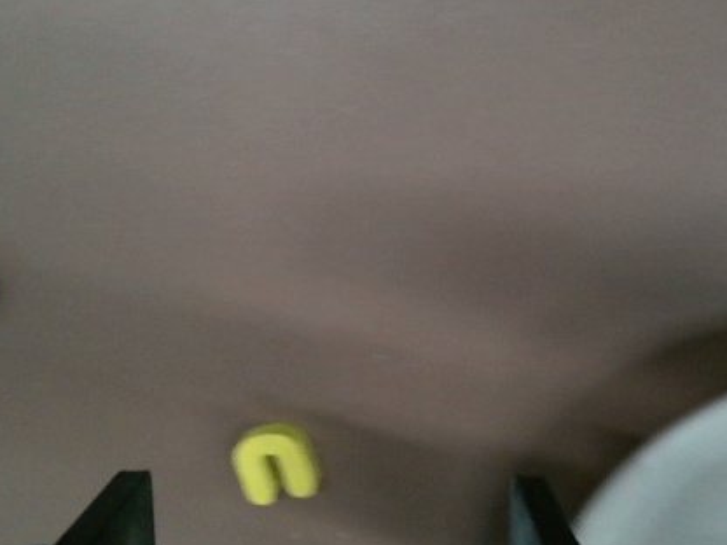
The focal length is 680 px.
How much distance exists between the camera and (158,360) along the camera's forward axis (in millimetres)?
226

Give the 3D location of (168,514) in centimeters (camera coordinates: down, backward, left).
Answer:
(8.5, -24.0, 6.8)

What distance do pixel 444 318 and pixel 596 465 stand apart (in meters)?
0.066

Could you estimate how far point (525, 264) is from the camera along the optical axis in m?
0.199

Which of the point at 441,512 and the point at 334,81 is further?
the point at 441,512

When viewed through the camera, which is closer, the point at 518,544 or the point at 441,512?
the point at 518,544

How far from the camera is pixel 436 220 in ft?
0.656

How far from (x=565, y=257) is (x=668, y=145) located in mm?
42

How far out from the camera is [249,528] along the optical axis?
0.236 m

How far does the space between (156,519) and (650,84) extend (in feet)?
0.702

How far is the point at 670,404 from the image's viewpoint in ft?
0.659

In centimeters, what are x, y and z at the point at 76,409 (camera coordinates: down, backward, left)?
(4.7, -23.6, 9.9)

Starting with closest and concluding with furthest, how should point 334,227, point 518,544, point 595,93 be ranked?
point 518,544 < point 595,93 < point 334,227

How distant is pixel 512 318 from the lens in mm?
203

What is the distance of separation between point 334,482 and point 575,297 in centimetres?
10.0

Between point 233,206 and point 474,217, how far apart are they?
74mm

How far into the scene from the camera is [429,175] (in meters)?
0.197

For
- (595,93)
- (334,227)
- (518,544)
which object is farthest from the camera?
(334,227)

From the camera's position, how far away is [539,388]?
0.678 feet

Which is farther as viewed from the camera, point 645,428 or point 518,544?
point 645,428

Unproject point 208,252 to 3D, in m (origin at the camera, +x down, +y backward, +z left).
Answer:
(-0.006, -0.214, 0.048)

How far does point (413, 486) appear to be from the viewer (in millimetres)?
222

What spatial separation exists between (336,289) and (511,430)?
0.230 ft
